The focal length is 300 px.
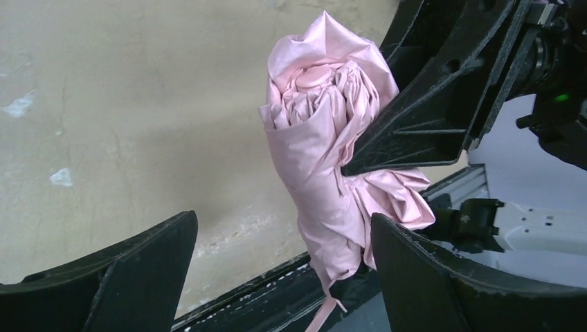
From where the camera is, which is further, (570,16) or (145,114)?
(145,114)

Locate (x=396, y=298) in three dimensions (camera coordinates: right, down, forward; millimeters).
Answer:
(36, 47, 107)

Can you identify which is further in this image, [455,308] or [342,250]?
[342,250]

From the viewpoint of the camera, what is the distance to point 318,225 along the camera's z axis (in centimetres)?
19.3

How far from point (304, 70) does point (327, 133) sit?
3.5 cm

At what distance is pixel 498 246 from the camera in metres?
0.459

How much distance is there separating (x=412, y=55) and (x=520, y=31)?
0.056m

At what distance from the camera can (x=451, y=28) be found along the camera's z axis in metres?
0.172

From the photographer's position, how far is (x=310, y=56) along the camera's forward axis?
0.145 metres

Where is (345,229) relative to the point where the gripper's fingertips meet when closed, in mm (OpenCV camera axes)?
(38, 15, 44)

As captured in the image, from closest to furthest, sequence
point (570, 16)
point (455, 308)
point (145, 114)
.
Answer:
point (455, 308), point (570, 16), point (145, 114)

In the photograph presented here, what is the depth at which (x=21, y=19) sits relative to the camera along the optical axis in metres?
0.265

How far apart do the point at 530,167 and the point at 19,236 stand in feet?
2.928

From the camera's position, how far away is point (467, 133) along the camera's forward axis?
0.182 meters

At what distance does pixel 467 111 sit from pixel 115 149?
0.315 metres

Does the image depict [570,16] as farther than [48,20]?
No

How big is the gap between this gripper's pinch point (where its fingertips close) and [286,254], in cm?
28.9

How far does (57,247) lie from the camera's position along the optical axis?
0.897 feet

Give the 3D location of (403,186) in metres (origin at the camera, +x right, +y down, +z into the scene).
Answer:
(0.068, 0.012, 0.192)

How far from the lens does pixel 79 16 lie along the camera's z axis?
28.9 centimetres

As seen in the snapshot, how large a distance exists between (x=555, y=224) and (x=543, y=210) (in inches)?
1.09

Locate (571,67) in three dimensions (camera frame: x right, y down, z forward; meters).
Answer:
(0.199, -0.073, 0.215)

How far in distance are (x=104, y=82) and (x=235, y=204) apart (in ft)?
0.632

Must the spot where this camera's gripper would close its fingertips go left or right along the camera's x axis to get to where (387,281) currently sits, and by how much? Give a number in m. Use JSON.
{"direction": "right", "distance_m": 0.043}

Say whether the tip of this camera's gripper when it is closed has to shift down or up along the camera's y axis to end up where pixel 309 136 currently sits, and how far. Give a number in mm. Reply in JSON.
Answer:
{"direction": "up", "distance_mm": 40}

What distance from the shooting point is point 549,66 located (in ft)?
0.670

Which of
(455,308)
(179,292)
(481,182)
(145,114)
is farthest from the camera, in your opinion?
(481,182)
